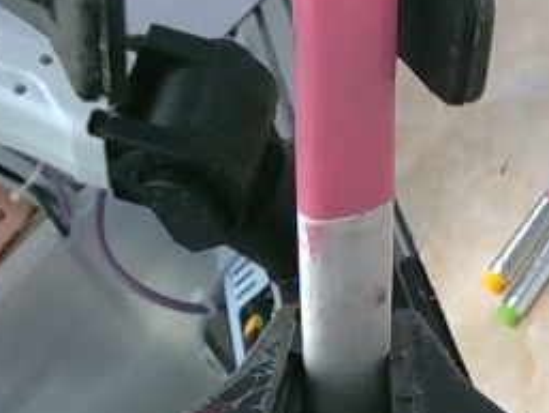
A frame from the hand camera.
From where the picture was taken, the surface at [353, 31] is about 9.2 cm away.
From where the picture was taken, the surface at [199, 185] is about 39.6 cm away.
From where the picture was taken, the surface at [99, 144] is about 38.8 cm away.
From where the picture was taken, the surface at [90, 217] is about 76.1 cm away.
